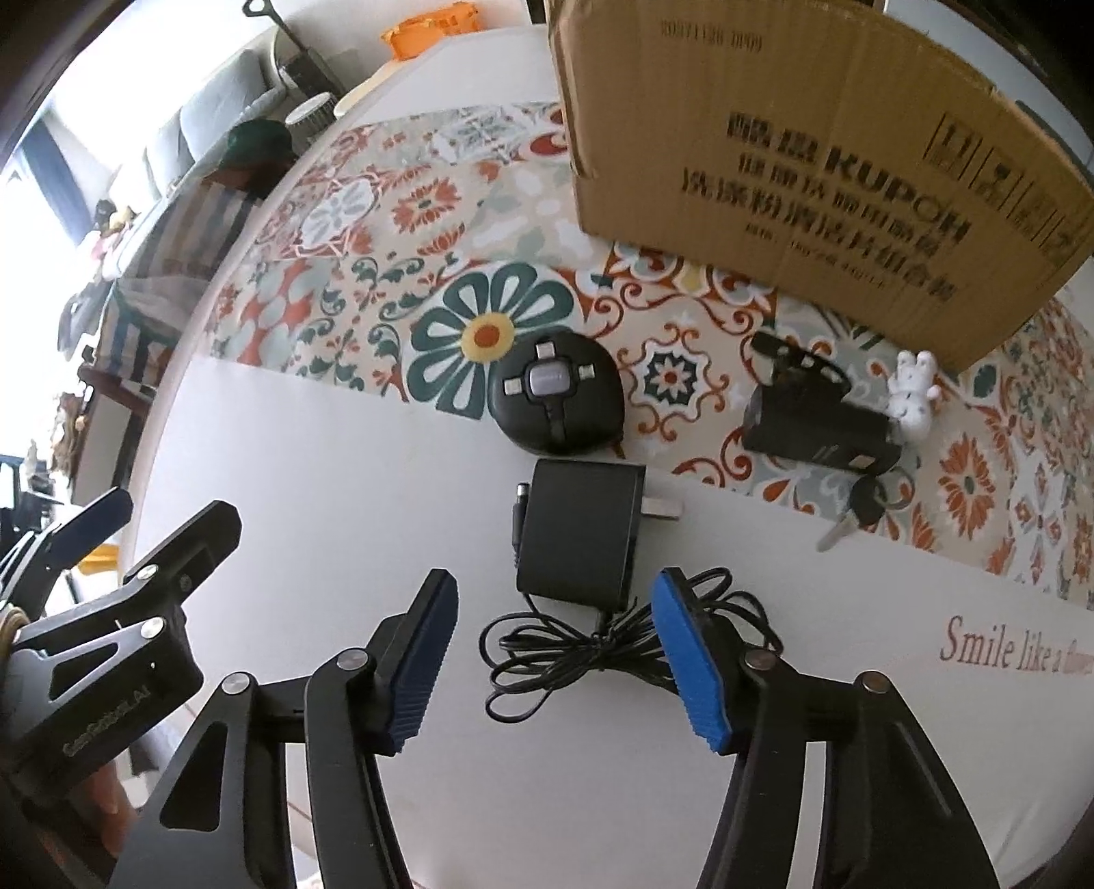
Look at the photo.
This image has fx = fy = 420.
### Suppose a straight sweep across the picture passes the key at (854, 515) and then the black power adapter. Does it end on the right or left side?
Left

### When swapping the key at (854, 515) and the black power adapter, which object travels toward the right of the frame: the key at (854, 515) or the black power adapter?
The black power adapter

